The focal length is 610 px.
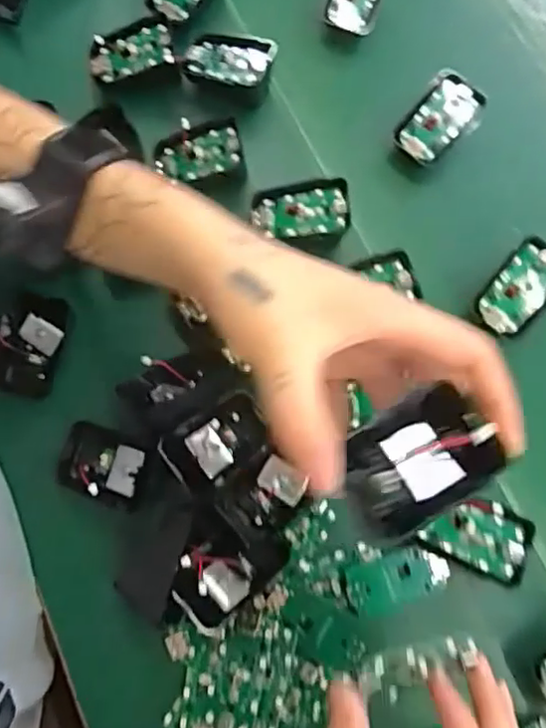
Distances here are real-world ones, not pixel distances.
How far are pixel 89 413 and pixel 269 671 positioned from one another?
0.197m

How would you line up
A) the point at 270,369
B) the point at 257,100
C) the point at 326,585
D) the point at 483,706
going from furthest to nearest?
the point at 257,100
the point at 326,585
the point at 483,706
the point at 270,369

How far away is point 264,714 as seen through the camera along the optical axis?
0.368m

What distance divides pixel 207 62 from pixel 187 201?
23.2 cm

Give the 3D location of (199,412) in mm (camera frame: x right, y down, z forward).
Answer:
(-48, 30, 398)

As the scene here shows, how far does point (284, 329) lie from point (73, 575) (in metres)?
0.261

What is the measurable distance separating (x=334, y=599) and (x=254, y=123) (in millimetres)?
356

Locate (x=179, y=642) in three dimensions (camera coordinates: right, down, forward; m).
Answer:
(-0.058, 0.169, 0.387)

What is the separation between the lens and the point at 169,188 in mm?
278

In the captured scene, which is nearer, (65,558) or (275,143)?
(65,558)

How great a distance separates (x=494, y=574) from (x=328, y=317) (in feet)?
0.721

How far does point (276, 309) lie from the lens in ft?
0.790

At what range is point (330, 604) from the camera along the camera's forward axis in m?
0.394

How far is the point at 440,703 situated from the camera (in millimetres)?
280

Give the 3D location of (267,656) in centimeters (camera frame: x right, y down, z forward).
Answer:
(-0.4, 17.2, 37.7)

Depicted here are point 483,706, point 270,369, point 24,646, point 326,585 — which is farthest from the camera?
point 326,585

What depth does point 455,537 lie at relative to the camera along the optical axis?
38.4cm

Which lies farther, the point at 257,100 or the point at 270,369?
the point at 257,100

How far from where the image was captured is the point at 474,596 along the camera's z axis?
420 millimetres

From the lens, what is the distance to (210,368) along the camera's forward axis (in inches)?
16.25

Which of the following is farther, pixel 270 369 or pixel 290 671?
pixel 290 671

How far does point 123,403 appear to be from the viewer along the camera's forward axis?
0.417 m

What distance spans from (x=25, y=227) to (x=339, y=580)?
0.932 feet
